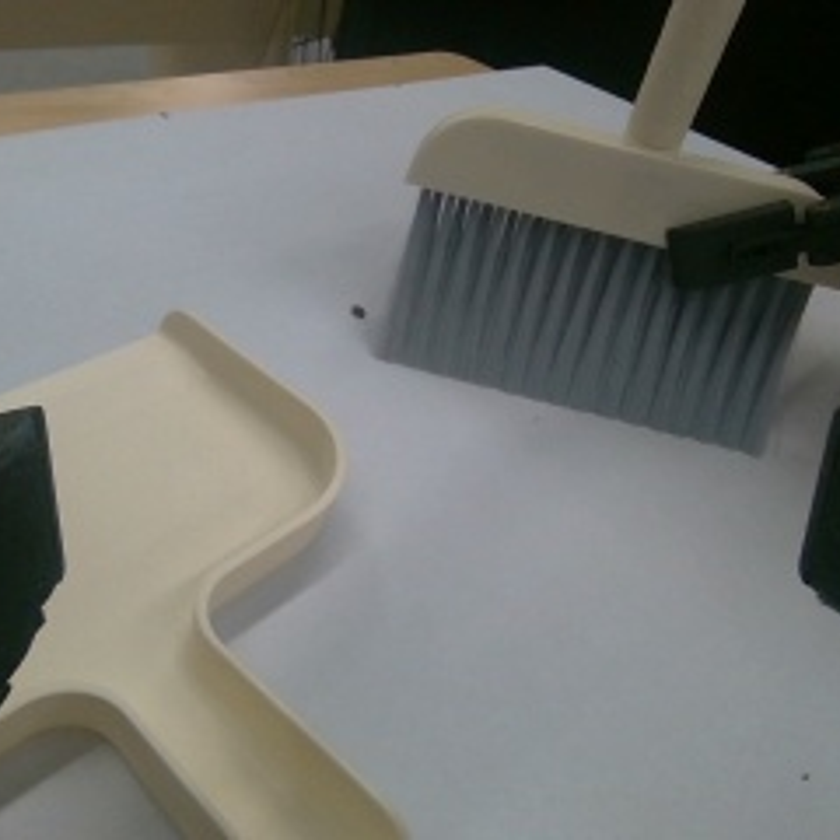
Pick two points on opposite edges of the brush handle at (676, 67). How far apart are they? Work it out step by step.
True size ≈ 1.9 cm
Opposite edges: (652, 57), (707, 81)
Apparent size = sqrt((707 - 652)^2 + (81 - 57)^2) = 60 px
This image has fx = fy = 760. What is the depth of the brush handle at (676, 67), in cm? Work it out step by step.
Distance = focal length * true size / apparent size = 760 * 1.9 / 60 = 24.1 cm
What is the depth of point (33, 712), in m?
0.151
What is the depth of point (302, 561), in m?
0.209
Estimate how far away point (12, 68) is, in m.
1.441
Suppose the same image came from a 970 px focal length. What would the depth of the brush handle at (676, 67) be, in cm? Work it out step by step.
Distance = focal length * true size / apparent size = 970 * 1.9 / 60 = 30.7 cm
